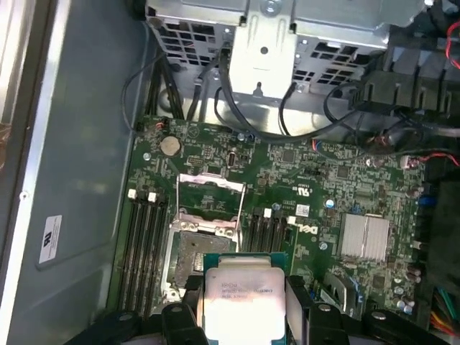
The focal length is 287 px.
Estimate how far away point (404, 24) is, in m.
0.181
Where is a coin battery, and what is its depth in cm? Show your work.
Pixel: (170, 146)
Edges: (164, 138), (177, 154)
Size in the image = sqrt((177 - 164)**2 + (154 - 138)**2) = 21 px
Real size ~ 2.1 cm
Depth = focal length * real size / size in the image = 287 * 2.1 / 21 = 28.7 cm
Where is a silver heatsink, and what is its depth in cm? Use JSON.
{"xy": [366, 237], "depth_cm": 28.2}
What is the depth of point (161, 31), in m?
0.247
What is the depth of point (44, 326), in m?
0.197
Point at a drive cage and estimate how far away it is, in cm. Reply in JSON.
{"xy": [266, 43], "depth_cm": 22.0}
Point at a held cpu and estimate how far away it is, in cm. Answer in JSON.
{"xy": [241, 297], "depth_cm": 15.1}
